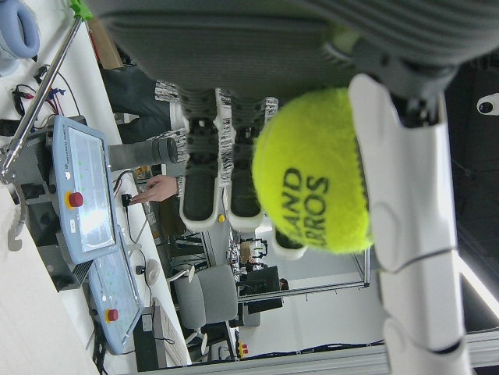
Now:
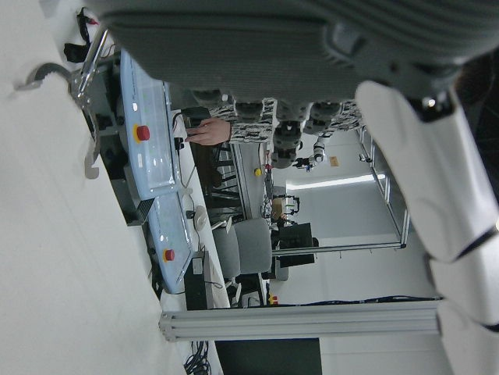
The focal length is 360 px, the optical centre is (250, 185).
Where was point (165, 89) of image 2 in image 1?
[105, 152]
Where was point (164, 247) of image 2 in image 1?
[107, 307]
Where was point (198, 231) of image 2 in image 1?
[150, 286]
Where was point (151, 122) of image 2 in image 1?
[88, 187]
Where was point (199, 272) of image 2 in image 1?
[148, 329]
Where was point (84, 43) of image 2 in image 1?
[19, 117]
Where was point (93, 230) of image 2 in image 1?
[15, 301]
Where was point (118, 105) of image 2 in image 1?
[51, 174]
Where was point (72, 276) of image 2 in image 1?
out of view
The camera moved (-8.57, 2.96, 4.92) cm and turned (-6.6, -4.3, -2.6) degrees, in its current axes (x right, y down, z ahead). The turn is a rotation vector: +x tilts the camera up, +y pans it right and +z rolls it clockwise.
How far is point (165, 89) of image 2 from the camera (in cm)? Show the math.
In image 1: (105, 152)
Lens distortion: small
With the camera's turn undone = (105, 152) rotated by (6.6, 4.3, 2.6) degrees = (136, 105)
Parallax in x = 136 − 165 = -29 px
Pixels from centre = 136 − 250 = -114 px
Depth = (focal length × move right − pixels from centre × move ahead) / parallax = (360 × (-8.57) − (-114) × 4.92) / (-29) = (-3085.2 − (-560.88)) / (-29) = -2524.32 / (-29) = 87.0 cm
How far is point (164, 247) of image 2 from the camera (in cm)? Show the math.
In image 1: (107, 307)
Lens distortion: small
With the camera's turn undone = (107, 307) rotated by (6.6, 4.3, 2.6) degrees = (137, 254)
Parallax in x = 137 − 164 = -27 px
Pixels from centre = 137 − 250 = -113 px
Depth = (focal length × move right − pixels from centre × move ahead) / parallax = (360 × (-8.57) − (-113) × 4.92) / (-27) = (-3085.2 − (-555.96)) / (-27) = -2529.24 / (-27) = 93.7 cm
